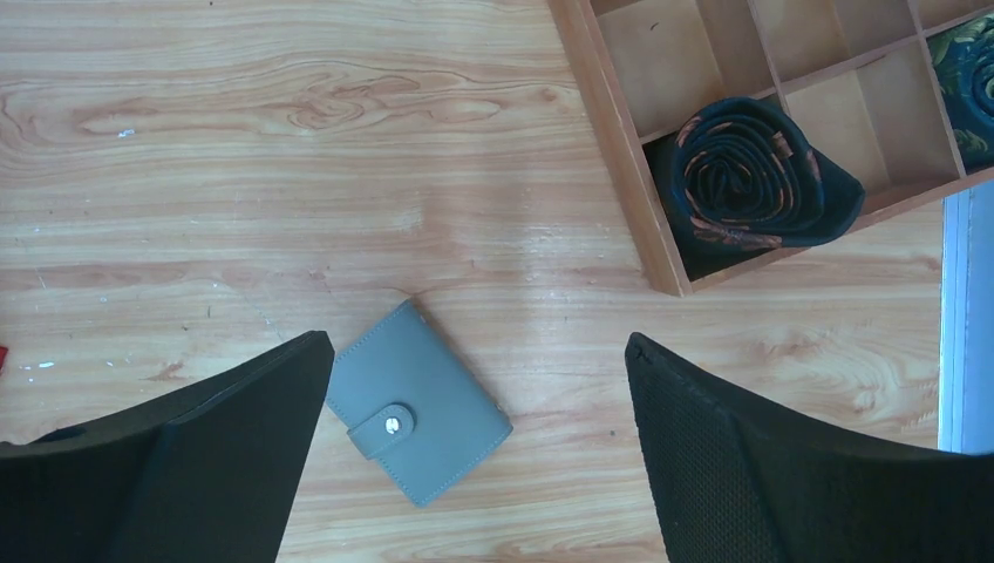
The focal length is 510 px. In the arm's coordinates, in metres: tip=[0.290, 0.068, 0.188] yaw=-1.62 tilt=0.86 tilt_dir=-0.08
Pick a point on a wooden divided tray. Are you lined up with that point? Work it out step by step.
Wooden divided tray: at (826, 58)
Where the gripper would land, going straight down: (473, 306)
Error right in the image: about 0.222 m
Error up in the image: about 0.159 m
Image right, in the arm's axes = (cos(yaw), sin(yaw)) = (cos(-1.62), sin(-1.62)) = (-0.049, -0.999)
Image up, in the arm's axes = (-sin(yaw), cos(yaw)) = (0.999, -0.049)
Move = error right * image right + error up * image up = 0.222 * (-0.049, -0.999) + 0.159 * (0.999, -0.049) = (0.148, -0.230) m
Target = tip + move = (0.290, 0.068) + (0.148, -0.230) = (0.438, -0.162) m
Distance to move = sqrt(0.148^2 + (-0.230)^2) = 0.274 m
Lined up (within 0.02 m)? 0.274 >= 0.02, so no
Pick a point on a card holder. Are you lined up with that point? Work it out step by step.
Card holder: at (419, 413)
Where the gripper would land, going straight down: (473, 306)
Error right in the image: about -0.032 m
Error up in the image: about -0.062 m
Image right, in the arm's axes = (cos(yaw), sin(yaw)) = (cos(-1.62), sin(-1.62)) = (-0.049, -0.999)
Image up, in the arm's axes = (-sin(yaw), cos(yaw)) = (0.999, -0.049)
Move = error right * image right + error up * image up = -0.032 * (-0.049, -0.999) + (-0.062) * (0.999, -0.049) = (-0.060, 0.035) m
Target = tip + move = (0.290, 0.068) + (-0.060, 0.035) = (0.230, 0.103) m
Distance to move = sqrt((-0.060)^2 + 0.035^2) = 0.069 m
Lined up (within 0.02 m)? 0.069 >= 0.02, so no
